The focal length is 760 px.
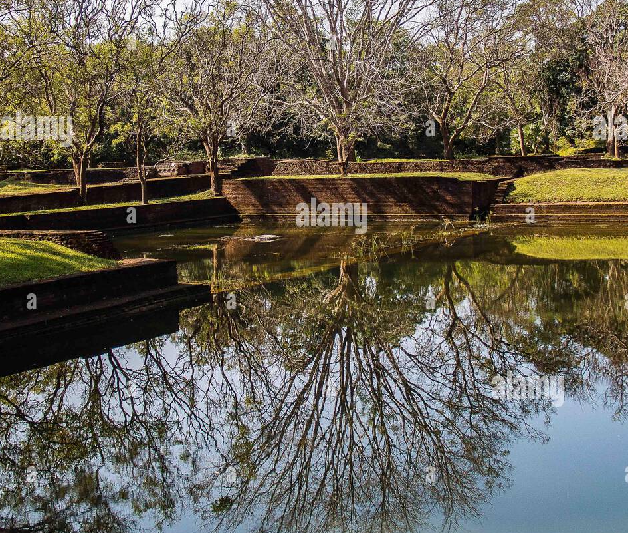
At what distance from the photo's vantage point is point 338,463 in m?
6.24

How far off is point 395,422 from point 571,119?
31558 mm

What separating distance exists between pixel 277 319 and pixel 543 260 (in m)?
6.71

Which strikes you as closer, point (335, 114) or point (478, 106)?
point (335, 114)

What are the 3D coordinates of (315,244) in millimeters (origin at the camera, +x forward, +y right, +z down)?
(19543, 53, -563)

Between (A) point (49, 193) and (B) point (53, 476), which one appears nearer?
(B) point (53, 476)

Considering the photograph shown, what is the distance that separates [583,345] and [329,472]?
421 centimetres

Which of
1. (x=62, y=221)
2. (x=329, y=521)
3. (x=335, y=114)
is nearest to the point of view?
(x=329, y=521)

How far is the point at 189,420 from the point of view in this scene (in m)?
7.33

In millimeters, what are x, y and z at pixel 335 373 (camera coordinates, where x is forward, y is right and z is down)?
(8460, 236, 1181)

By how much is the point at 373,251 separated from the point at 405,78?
13.3 meters

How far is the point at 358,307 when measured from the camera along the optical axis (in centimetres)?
1156

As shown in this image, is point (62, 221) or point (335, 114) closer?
point (62, 221)

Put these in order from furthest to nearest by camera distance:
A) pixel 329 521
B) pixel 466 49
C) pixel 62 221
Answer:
1. pixel 466 49
2. pixel 62 221
3. pixel 329 521

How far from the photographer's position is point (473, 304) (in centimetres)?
1160

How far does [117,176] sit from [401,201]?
1453 cm

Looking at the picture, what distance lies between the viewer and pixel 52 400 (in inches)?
316

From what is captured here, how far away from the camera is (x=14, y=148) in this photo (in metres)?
21.7

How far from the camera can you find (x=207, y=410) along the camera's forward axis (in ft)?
24.9

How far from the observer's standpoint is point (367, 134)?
3751 centimetres

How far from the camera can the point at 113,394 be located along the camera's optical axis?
8128 millimetres

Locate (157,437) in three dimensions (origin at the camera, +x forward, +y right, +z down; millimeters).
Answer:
(6937, -1409, 1534)

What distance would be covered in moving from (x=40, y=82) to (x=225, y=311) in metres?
15.7
